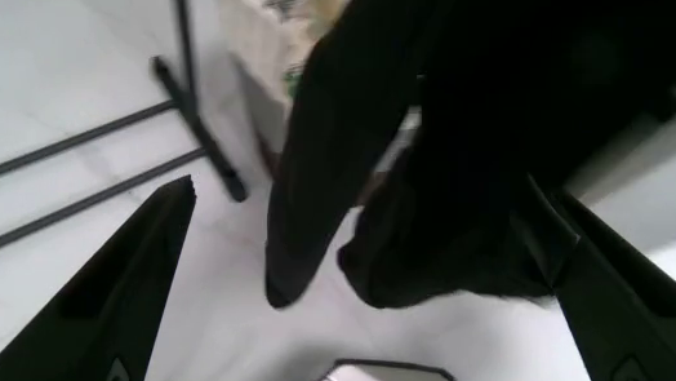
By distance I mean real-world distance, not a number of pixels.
The Euclidean distance from point (288, 44) to point (127, 13) measures 80.5 cm.
Seen from the camera, point (218, 158) lies at a depth of 89.1 cm.
Along the camera's viewing axis, point (85, 9) is 102.6 cm out.
